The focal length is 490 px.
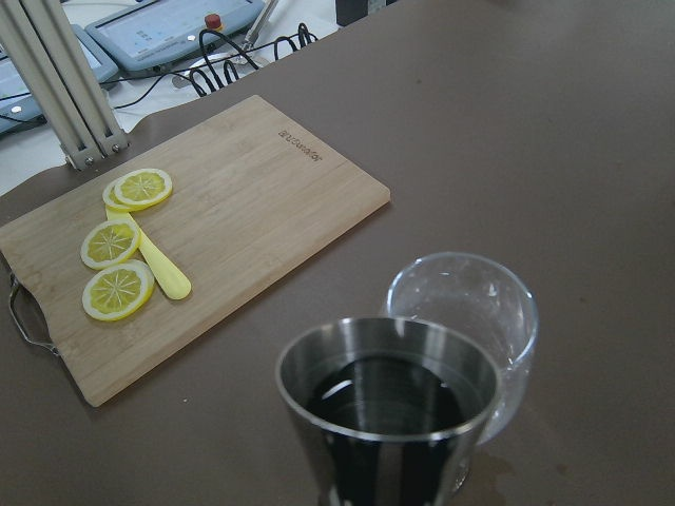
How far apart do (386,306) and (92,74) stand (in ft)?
1.490

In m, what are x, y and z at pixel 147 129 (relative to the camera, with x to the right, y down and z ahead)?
(-0.233, -0.155, 0.599)

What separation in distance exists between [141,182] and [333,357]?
1.236ft

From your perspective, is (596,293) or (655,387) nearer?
(655,387)

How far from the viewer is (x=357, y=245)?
0.478m

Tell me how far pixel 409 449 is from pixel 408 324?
0.204ft

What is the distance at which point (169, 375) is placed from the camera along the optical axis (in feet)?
1.328

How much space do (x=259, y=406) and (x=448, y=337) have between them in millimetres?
221

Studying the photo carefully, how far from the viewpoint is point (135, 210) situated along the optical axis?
0.492 m

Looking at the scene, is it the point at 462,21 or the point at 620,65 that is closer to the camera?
the point at 620,65

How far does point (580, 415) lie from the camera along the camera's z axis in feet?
1.201

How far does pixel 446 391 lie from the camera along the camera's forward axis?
0.210 metres

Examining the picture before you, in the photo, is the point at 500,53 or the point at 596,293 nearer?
the point at 596,293

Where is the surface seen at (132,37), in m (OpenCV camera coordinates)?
(-0.382, -0.406, 0.909)

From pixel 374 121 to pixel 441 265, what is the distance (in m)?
0.404

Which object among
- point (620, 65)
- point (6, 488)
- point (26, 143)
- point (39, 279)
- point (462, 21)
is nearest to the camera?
point (6, 488)

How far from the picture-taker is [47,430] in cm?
38.2

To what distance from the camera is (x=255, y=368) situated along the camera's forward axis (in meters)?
0.404

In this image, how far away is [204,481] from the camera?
0.354m

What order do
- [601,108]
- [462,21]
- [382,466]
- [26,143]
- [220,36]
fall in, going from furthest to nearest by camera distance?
[220,36], [26,143], [462,21], [601,108], [382,466]

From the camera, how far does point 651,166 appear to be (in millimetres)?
521

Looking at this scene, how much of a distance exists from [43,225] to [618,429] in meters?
0.544

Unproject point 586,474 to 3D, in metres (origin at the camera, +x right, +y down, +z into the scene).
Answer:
(0.174, 0.153, 0.341)
